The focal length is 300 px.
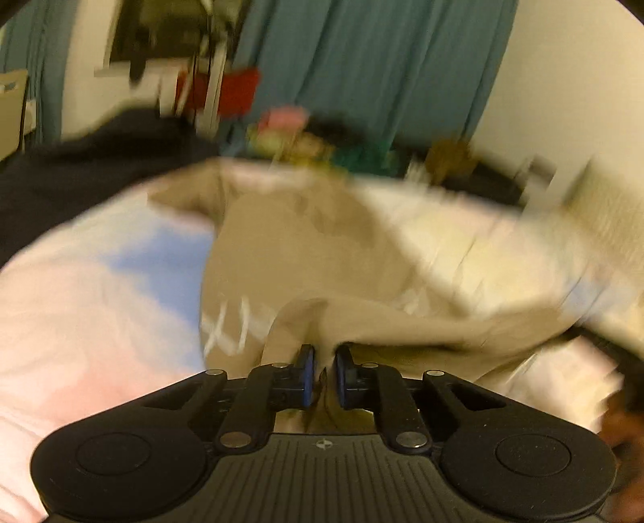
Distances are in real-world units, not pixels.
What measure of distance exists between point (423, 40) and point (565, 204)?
1.232 metres

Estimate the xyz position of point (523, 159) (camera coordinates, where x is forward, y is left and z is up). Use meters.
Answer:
(1.475, -1.250, 0.758)

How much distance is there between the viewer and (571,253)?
2.332 ft

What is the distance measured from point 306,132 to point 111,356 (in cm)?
135.3

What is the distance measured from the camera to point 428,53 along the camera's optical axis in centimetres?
133.8

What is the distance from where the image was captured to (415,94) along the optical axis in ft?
5.017

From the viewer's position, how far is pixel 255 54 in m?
1.118

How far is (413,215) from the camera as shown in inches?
22.29

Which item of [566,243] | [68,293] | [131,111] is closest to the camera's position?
[68,293]

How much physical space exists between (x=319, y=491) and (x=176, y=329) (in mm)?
250

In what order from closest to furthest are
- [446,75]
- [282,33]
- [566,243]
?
[566,243] → [282,33] → [446,75]

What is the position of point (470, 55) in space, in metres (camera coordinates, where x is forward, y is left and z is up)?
(1.375, -0.955, 1.469)

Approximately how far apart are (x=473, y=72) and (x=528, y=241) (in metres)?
1.572

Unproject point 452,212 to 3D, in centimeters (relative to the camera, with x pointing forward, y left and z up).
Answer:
(64.9, -29.9, 15.9)

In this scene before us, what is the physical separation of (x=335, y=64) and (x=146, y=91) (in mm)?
1023

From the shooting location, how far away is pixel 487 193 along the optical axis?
3.952ft

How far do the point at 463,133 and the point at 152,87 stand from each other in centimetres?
202.0

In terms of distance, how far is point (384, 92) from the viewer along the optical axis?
1.476 m

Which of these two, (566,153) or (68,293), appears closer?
(68,293)

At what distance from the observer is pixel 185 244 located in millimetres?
343

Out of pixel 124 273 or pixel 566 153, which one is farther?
pixel 566 153

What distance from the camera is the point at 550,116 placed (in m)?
1.213

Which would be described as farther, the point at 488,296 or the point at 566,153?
the point at 566,153
